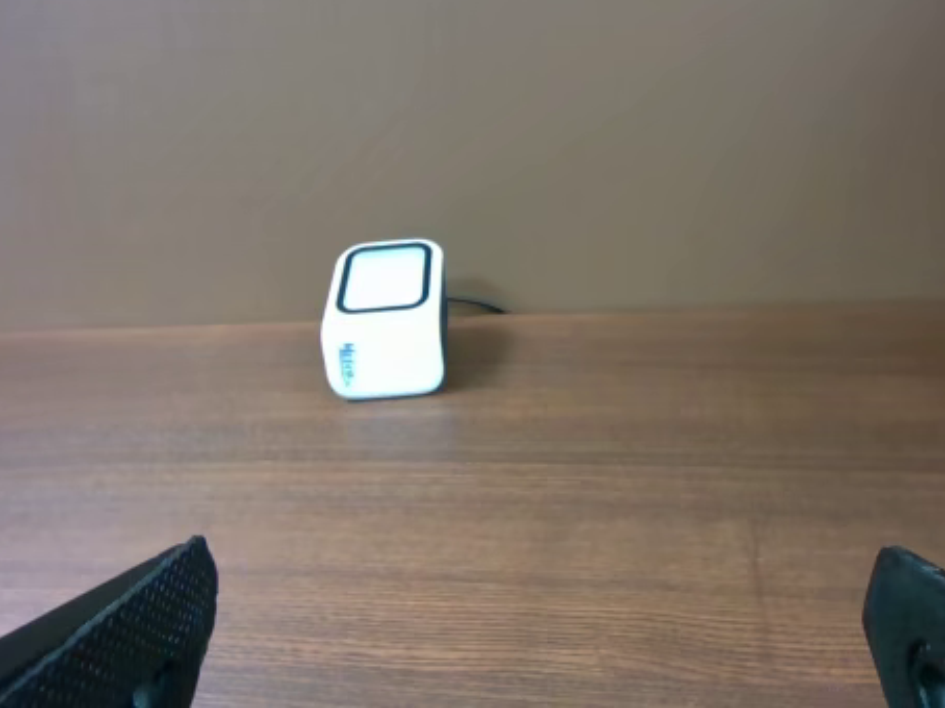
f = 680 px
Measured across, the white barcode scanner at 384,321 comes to 9.2 centimeters.
